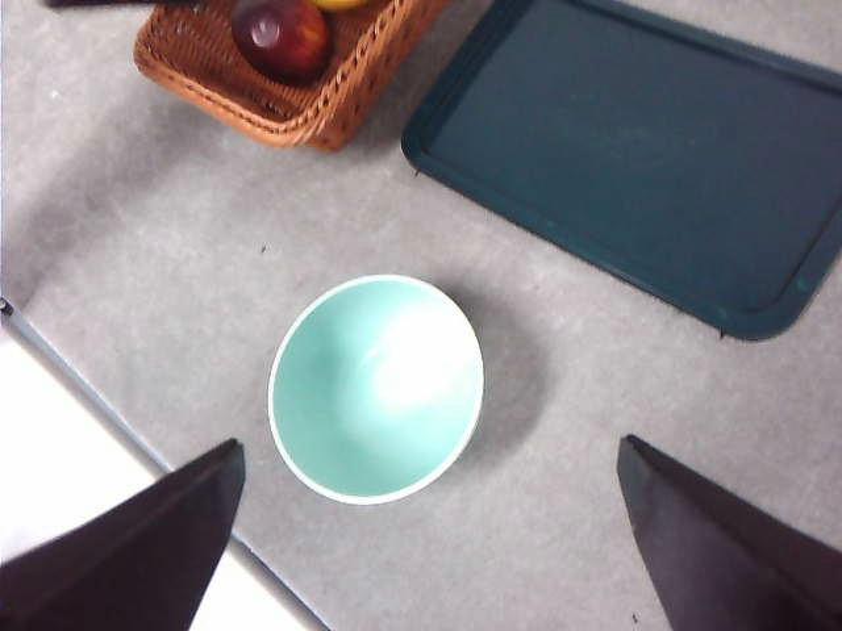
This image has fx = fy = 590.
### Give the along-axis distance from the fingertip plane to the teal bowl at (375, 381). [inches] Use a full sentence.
The forward distance from the fingertips along the tool axis to the teal bowl at (375, 381) is 8.9 in.

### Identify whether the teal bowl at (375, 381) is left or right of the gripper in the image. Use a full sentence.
To grasp the teal bowl at (375, 381), the jaws have to slide left.

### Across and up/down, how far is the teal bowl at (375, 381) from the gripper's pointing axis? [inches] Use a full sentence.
The sideways and vertical offset from the gripper's axis to the teal bowl at (375, 381) is 1.4 in to the left and 4.0 in down.

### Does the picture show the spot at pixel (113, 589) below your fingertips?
Yes.

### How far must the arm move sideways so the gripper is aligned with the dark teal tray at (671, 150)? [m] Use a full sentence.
The TCP must translate sideways to align with the dark teal tray at (671, 150), by 0.144 m to the right.

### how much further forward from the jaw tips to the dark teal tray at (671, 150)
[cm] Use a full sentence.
In the gripper's forward direction, the gap from the tips to the dark teal tray at (671, 150) measures 26.5 cm.

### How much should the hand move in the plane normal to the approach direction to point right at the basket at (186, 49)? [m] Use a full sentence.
The sideways and vertical offset from the gripper's axis to the basket at (186, 49) is 0.187 m to the left and 0.096 m up.

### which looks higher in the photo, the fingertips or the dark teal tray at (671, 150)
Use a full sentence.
The dark teal tray at (671, 150) is higher in the photo.

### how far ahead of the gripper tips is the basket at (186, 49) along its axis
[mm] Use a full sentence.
The along-axis distance from the fingertips to the basket at (186, 49) works out to 395 mm.

